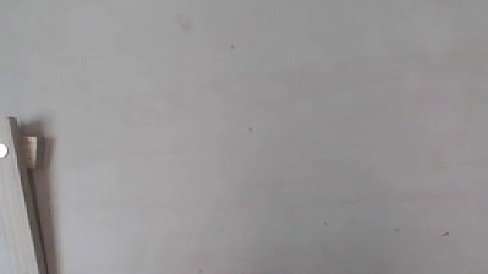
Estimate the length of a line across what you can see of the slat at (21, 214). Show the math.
Physical size: about 1.9 cm
Edges: (2, 218), (36, 212)
Size in the image = sqrt((36 - 2)^2 + (218 - 212)^2) = 35 px
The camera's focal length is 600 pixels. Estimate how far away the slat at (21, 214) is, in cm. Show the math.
Depth = focal length * physical size / size in the image = 600 * 1.9 / 35 = 32.6 cm
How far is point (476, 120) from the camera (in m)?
0.277
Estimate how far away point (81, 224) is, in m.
0.336
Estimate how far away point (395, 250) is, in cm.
28.3
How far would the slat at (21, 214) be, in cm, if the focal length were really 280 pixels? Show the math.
Depth = focal length * physical size / size in the image = 280 * 1.9 / 35 = 15.2 cm
